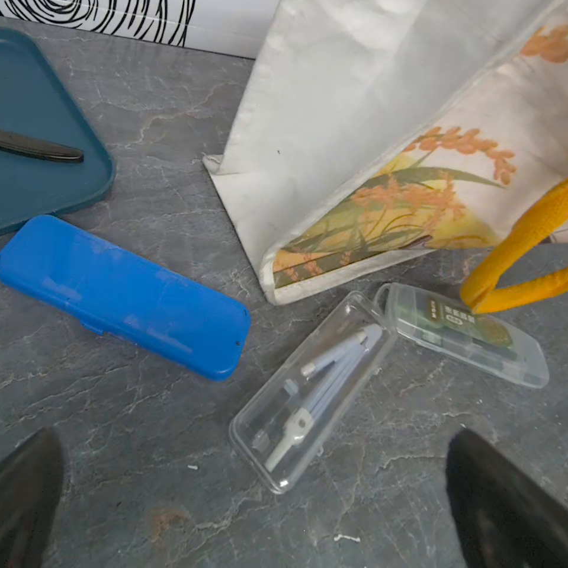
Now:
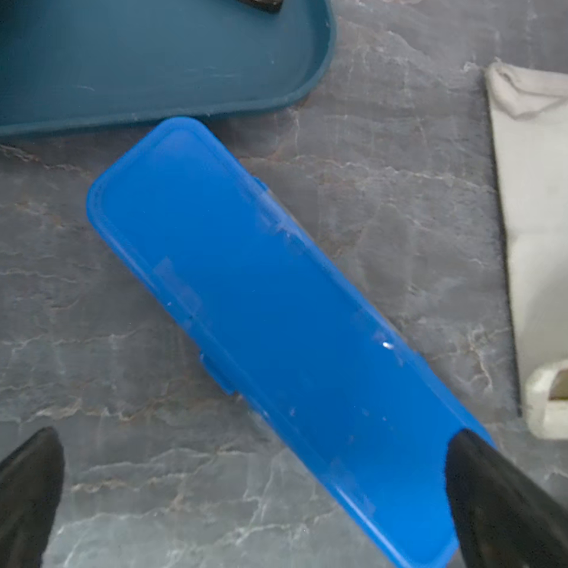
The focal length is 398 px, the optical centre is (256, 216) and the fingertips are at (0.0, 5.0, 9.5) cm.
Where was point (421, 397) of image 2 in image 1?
[203, 297]
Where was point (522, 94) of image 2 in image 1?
[220, 164]
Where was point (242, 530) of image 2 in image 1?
[131, 405]
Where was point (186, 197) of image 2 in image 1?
[51, 248]
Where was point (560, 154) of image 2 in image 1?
[243, 182]
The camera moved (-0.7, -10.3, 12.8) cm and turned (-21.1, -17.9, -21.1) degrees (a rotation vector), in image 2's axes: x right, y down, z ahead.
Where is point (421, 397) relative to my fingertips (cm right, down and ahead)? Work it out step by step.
Match in image 1: (203, 297)
Lens distortion: small
With the camera's turn undone = (203, 297) rotated by (21.1, 17.9, 21.1) degrees = (329, 149)
Parallax in y = 149 - 397 = -248 px
Pixels from centre = 149 - 216 = -67 px
Depth = (focal length · move down - pixels from centre · move ahead) / parallax = (398 · (-10.3) - (-67) · 12.8) / (-248) = (-4099.4 - (-857.6)) / (-248) = -3241.8 / (-248) = 13.1 cm
Right of the camera ≈ 5.4 cm
Down from the camera ≈ 5.6 cm
Offset = (right, down, depth) - fingertips = (5.4, 5.6, 13.1) - (0.0, 5.0, 9.5) = (5.4, 0.6, 3.6) cm
Would closing now pinch that exact spot? no
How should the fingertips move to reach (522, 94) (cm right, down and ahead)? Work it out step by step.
Match in image 1: (220, 164)
Lens distortion: small
With the camera's turn undone = (220, 164) rotated by (21.1, 17.9, 21.1) degrees = (404, 11)
Parallax in x = 404 - 522 = -118 px
Pixels from centre = 404 - 256 = 148 px
Depth = (focal length · move right - pixels from centre · move ahead) / parallax = (398 · (-0.7) - 148 · 12.8) / (-118) = (-278.6 - 1894.4) / (-118) = -2173 / (-118) = 18.4 cm
Right of the camera ≈ 12.3 cm
Down from the camera ≈ -5.3 cm
Offset = (right, down, depth) - fingertips = (12.3, -5.3, 18.4) - (0.0, 5.0, 9.5) = (12.3, -10.3, 8.9) cm
Would closing now pinch that exact spot? no
